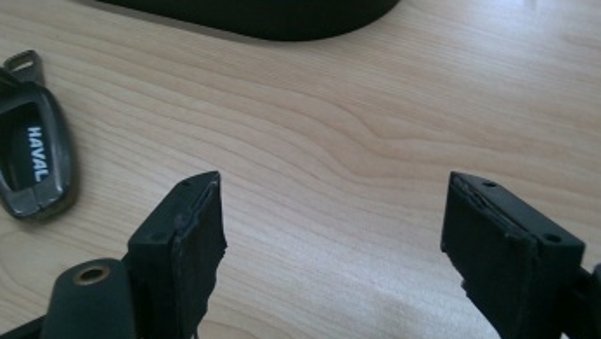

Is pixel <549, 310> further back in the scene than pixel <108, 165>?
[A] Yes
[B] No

B

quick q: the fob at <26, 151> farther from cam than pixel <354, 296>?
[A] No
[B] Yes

B

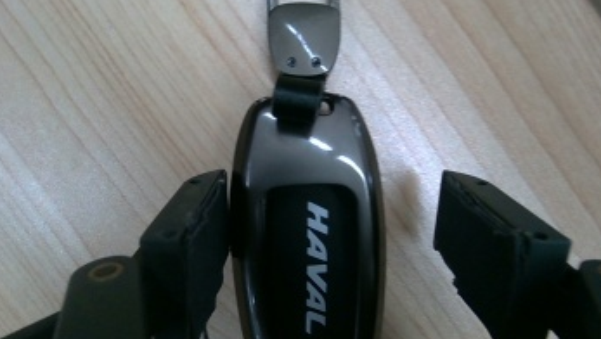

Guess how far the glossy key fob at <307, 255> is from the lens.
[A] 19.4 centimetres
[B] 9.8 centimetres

B

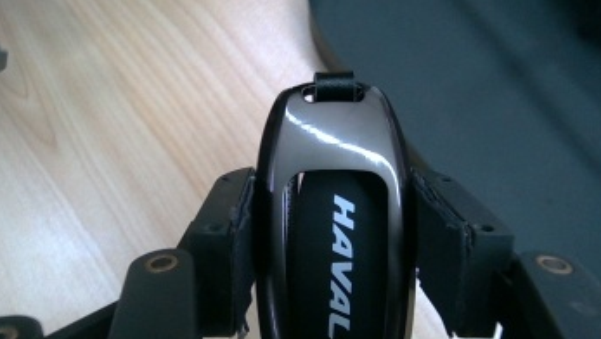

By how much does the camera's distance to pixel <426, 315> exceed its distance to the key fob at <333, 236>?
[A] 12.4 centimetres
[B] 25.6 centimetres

A

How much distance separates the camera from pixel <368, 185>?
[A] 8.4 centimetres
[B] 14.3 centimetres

A

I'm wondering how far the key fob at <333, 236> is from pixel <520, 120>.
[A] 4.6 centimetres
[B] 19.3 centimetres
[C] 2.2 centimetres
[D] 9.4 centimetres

B

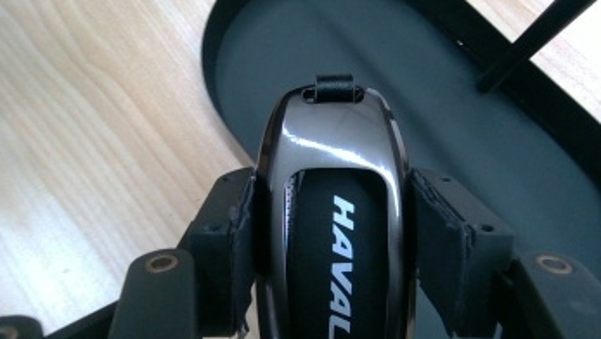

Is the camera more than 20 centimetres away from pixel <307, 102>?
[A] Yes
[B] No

B

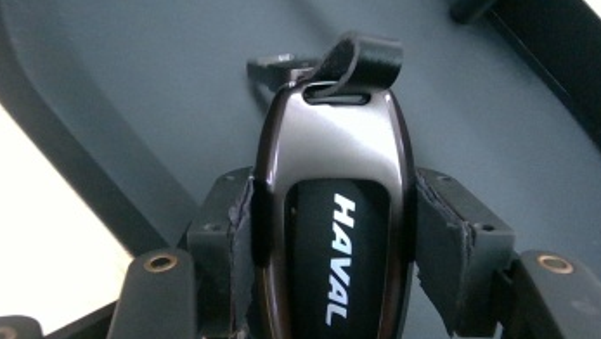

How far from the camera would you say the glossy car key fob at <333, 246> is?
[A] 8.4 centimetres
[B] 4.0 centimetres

A

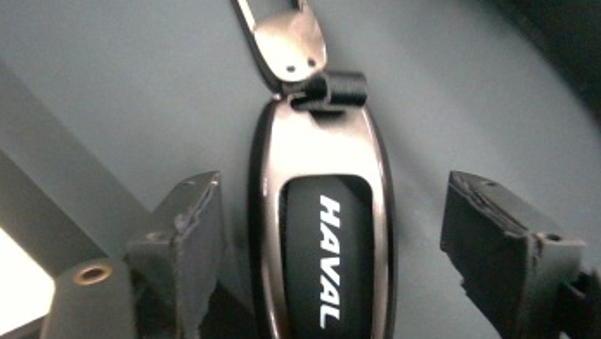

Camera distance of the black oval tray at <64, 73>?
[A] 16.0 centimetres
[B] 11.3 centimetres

B

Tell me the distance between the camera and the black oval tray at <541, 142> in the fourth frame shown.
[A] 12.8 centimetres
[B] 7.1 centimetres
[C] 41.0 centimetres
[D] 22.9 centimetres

D

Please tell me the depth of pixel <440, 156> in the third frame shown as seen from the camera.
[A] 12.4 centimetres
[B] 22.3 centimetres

B

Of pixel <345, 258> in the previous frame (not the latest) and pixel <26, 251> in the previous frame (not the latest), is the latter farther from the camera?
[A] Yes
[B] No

A

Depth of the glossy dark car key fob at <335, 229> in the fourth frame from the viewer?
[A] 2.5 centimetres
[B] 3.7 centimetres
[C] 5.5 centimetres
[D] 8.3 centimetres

D

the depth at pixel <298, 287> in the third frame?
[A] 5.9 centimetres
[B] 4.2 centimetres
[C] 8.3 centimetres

C

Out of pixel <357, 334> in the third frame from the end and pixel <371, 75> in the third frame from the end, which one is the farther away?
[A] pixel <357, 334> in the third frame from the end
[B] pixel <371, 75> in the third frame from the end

B

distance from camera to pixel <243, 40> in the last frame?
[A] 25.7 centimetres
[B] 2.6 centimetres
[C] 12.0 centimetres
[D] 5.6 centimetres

C

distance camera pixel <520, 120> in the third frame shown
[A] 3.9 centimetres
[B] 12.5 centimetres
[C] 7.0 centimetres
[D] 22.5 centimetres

D

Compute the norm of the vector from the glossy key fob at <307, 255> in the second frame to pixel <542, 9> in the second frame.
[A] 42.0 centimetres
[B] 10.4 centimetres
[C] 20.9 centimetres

B

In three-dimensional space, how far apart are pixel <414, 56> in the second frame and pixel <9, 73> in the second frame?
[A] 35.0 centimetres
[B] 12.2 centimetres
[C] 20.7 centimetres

B

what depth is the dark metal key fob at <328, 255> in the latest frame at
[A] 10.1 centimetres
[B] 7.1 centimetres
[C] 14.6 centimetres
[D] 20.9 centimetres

A

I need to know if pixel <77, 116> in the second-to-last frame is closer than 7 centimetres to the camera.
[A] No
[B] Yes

A

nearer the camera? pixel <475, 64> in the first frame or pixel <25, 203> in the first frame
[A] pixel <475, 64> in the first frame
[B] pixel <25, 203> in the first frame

B

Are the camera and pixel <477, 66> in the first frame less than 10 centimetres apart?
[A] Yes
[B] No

B

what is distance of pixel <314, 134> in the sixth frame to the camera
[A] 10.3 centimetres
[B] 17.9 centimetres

A

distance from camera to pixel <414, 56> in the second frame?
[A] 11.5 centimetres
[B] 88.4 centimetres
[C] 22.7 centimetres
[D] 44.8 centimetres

A

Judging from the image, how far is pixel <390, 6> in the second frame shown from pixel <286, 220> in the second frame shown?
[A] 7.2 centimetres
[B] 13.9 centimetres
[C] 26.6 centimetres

A

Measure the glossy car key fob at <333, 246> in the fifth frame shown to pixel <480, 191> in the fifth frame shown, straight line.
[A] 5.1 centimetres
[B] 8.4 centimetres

B

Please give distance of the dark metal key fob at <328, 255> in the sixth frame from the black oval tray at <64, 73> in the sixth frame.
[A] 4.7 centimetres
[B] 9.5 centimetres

B

